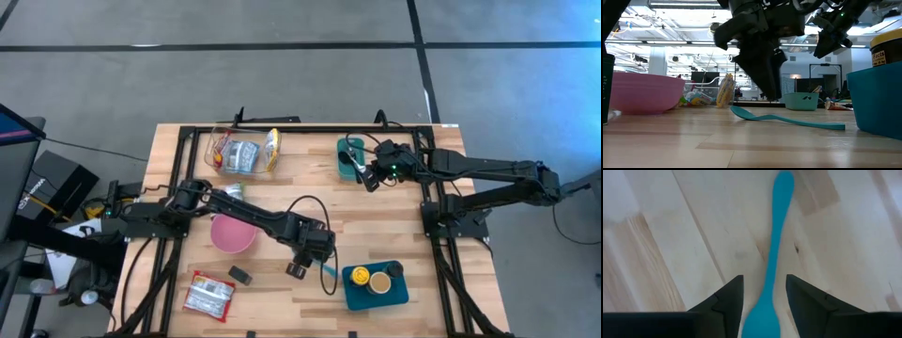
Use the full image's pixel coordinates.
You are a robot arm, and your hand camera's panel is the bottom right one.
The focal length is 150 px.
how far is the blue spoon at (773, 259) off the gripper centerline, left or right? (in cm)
right by 0.9 centimeters
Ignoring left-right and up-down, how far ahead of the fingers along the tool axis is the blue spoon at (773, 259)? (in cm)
3.8 centimeters
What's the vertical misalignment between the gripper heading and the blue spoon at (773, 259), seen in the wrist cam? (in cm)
up by 0.3 centimeters
